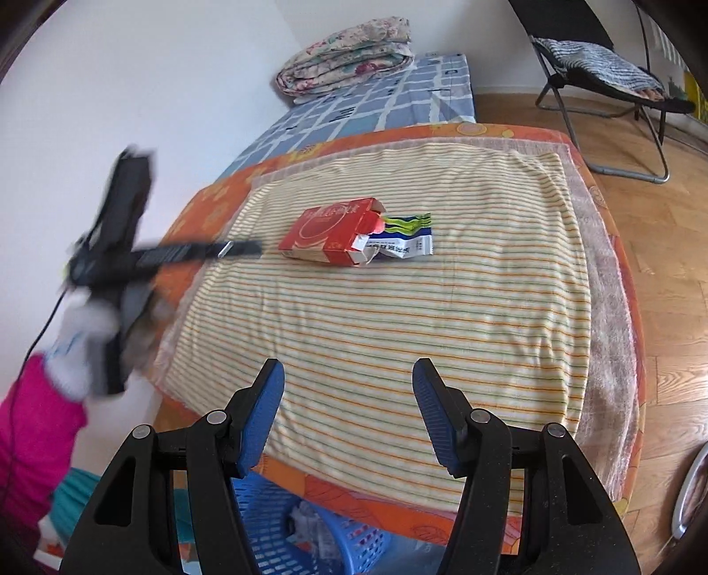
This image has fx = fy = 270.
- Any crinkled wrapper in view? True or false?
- True
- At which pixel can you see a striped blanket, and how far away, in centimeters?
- (x=398, y=319), 25.6 cm
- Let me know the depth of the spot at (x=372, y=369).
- 23.8 cm
